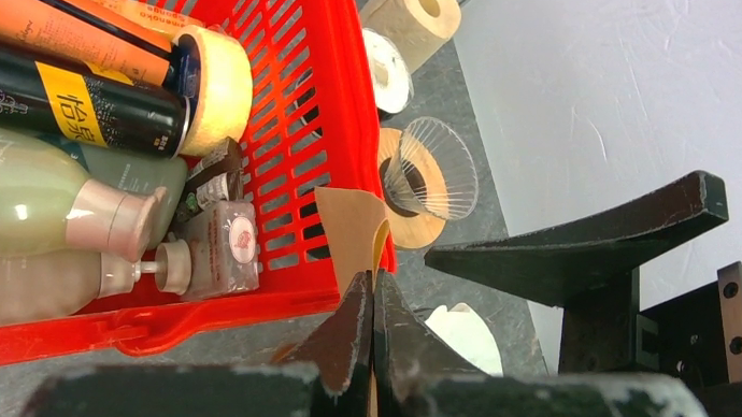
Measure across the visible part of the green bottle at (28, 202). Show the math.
Real size ≈ 7.4 cm
Opposite edges: (15, 255), (43, 142)
Size in the image = √((43 - 15)² + (255 - 142)²) = 116 px
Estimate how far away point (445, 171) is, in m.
0.45
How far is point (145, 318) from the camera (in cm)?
18.9
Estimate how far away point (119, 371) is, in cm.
3.4
